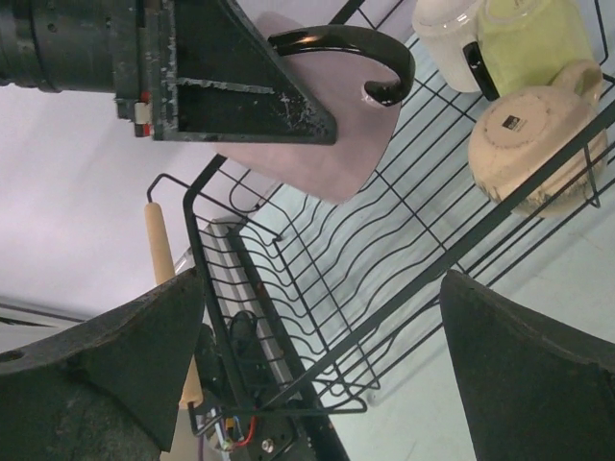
Q1. depth from camera for point (x=181, y=376)
(Unit: m)
A1. 0.127

Q2. Give me the range from the camera to point (x=544, y=208). (Unit: m)
A2. 0.318

Q3. I'm trying to figure out how much farther back point (x=106, y=286) is than point (x=301, y=44). Any idea? (Unit: m)
A3. 0.556

Q4. Range to point (x=536, y=257)? (Unit: m)
A4. 0.370

Q5. Which sits in front relative to the camera, point (x=96, y=428) or point (x=500, y=270)?
A5. point (x=96, y=428)

Q6. Can you estimate how far point (x=544, y=208) is from point (x=106, y=286)? (Unit: m)
A6. 0.704

